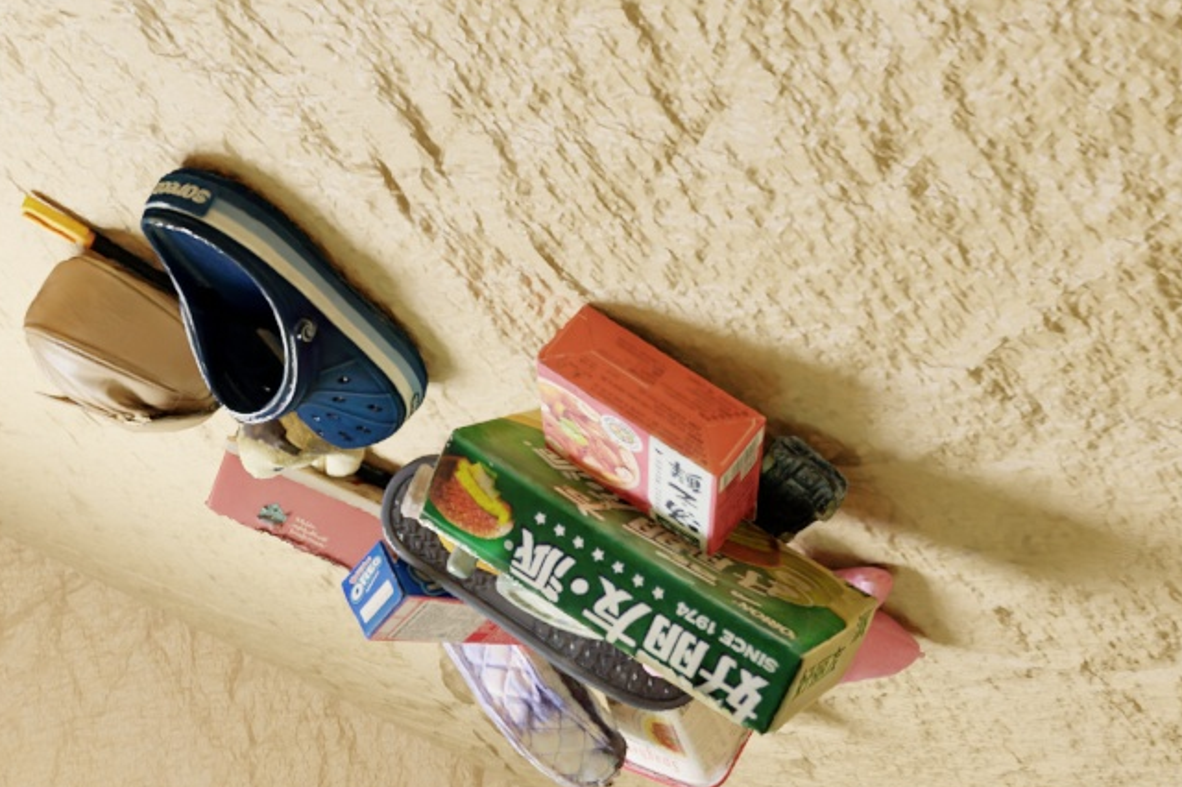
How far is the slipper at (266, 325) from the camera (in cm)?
99.4
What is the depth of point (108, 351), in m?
1.127
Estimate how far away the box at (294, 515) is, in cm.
137.1
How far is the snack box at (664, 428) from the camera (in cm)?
88.6
